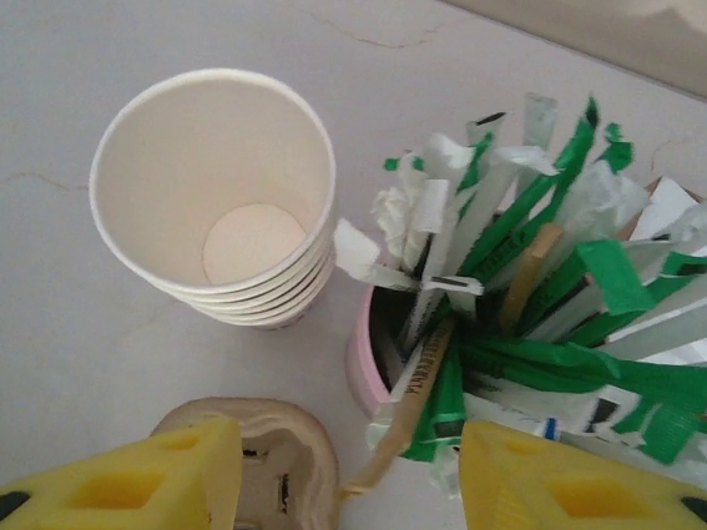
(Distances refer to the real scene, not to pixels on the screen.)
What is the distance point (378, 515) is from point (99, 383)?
0.689ft

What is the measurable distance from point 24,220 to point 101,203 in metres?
0.248

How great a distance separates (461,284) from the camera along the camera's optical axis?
143 mm

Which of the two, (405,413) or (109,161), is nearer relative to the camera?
(405,413)

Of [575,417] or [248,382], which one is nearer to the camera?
[575,417]

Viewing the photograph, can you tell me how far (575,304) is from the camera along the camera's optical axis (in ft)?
0.531

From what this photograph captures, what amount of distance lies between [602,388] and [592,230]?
0.049m

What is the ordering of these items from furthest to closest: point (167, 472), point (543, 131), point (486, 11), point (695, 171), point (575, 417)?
point (486, 11), point (695, 171), point (543, 131), point (575, 417), point (167, 472)

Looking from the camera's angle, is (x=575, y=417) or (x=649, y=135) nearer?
(x=575, y=417)

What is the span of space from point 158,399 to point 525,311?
0.258 metres

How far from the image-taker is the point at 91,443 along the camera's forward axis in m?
0.322

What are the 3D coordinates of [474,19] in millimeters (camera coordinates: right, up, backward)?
(107, 218, -436)

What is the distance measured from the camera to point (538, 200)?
171 mm

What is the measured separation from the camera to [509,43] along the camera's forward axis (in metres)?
0.431

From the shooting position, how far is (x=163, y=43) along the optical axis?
410 mm

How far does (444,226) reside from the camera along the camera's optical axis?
0.468 feet

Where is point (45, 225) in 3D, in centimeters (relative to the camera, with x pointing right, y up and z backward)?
(-23.2, 3.0, -36.1)

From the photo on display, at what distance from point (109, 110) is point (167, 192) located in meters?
0.235

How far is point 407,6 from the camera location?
0.435m

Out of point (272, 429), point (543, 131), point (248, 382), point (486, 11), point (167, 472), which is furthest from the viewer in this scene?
point (486, 11)

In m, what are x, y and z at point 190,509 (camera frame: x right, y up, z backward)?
(-0.022, -0.033, -0.065)

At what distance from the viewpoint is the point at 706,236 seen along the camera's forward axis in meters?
0.152

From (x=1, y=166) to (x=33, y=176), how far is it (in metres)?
0.026
